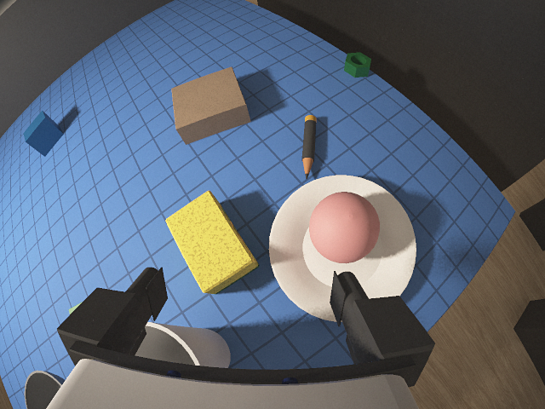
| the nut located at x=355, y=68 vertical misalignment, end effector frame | Up: 18.7 cm |
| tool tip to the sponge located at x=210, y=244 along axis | 11.2 cm |
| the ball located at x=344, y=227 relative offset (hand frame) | Right: 7.3 cm, up: 0.6 cm, forward: 7.6 cm |
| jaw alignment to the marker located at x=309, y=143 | Right: 6.1 cm, up: 7.0 cm |
